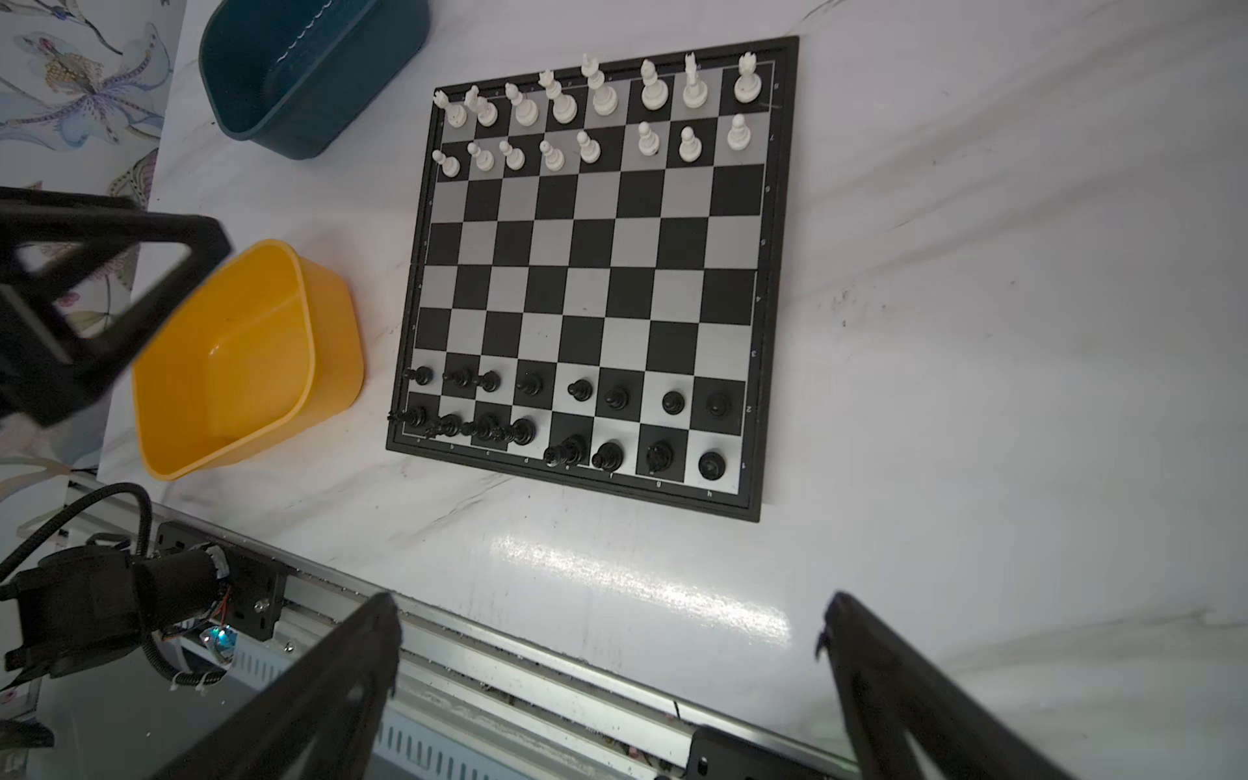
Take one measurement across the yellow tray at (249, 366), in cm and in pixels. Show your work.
Physical span ≈ 25.1 cm
Edge pixels: (135, 408), (351, 301)
Apparent span = sqrt((351 - 135)^2 + (408 - 301)^2) = 241 px
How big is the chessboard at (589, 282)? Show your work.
Physical span ≈ 31.6 cm
Edge pixels: (573, 486), (607, 62)
Apparent span = sqrt((607 - 573)^2 + (486 - 62)^2) = 425 px
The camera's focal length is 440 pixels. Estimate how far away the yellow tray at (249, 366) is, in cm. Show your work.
Depth = focal length * physical span / apparent span = 440 * 25.1 / 241 = 45.8 cm
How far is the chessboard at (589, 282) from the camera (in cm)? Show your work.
Depth = focal length * physical span / apparent span = 440 * 31.6 / 425 = 32.7 cm
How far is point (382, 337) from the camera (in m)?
0.431
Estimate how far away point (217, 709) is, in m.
0.455
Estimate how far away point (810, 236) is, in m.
0.312
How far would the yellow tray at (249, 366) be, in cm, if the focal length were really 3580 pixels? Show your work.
Depth = focal length * physical span / apparent span = 3580 * 25.1 / 241 = 372.9 cm
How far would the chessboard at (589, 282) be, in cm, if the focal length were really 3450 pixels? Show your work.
Depth = focal length * physical span / apparent span = 3450 * 31.6 / 425 = 256.5 cm
